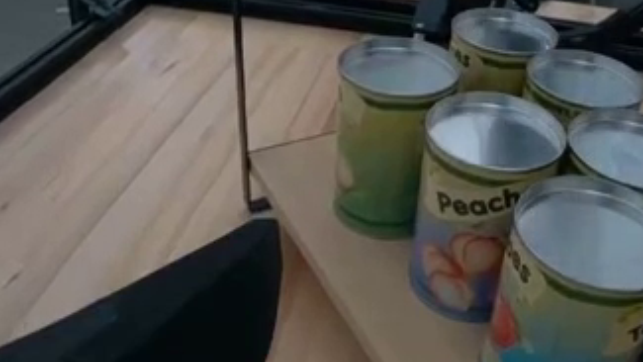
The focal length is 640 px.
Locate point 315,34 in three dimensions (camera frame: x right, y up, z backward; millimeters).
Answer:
(-5, 160, -706)

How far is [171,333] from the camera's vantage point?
7.4cm

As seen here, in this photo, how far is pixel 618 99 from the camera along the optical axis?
1.043ft

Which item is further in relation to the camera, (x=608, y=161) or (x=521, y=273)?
(x=608, y=161)

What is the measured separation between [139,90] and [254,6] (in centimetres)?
20.2

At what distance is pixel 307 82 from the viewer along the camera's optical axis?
620 millimetres

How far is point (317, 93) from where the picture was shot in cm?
60.3

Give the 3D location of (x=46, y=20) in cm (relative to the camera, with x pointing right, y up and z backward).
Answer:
(-109.3, 65.5, -279.3)

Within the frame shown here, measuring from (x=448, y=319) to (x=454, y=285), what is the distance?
0.073 feet

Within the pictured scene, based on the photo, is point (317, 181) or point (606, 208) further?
point (317, 181)

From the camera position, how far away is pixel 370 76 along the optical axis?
0.340 meters

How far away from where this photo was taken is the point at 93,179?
48.9cm

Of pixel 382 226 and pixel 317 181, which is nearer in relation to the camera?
pixel 382 226

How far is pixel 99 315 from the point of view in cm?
7.6

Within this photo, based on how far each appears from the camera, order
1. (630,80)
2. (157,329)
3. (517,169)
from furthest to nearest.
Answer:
(630,80), (517,169), (157,329)

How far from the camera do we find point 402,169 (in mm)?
351

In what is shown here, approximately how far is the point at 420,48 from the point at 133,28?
0.420 metres

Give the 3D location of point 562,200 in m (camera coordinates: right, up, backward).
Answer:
(0.102, -0.009, -0.259)

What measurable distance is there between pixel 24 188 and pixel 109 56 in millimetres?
204

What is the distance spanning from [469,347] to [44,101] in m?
0.419

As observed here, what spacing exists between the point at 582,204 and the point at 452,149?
64mm

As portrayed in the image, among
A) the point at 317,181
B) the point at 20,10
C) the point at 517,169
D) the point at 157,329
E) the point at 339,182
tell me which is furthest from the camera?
the point at 20,10

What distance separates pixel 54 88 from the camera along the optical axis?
59.0 cm
